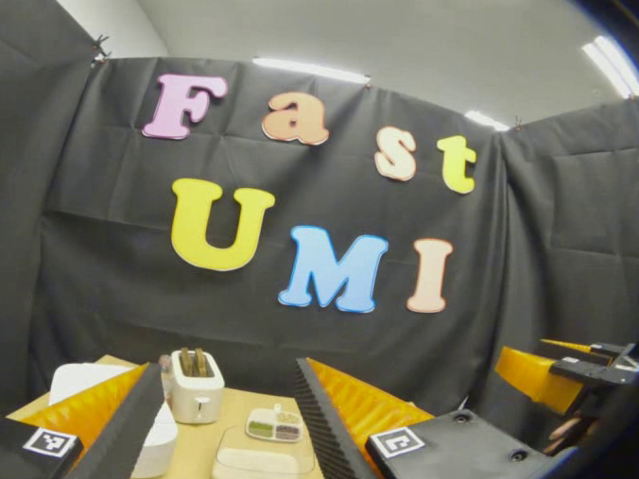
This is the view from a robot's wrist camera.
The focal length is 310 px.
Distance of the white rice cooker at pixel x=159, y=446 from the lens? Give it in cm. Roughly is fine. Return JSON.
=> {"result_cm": 38}
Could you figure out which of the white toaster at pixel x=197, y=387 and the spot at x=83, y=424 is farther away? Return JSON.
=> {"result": "white toaster at pixel x=197, y=387"}
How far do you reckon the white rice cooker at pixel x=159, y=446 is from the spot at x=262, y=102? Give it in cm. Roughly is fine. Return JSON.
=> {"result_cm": 122}
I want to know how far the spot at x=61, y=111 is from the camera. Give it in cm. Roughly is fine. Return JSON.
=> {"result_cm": 76}
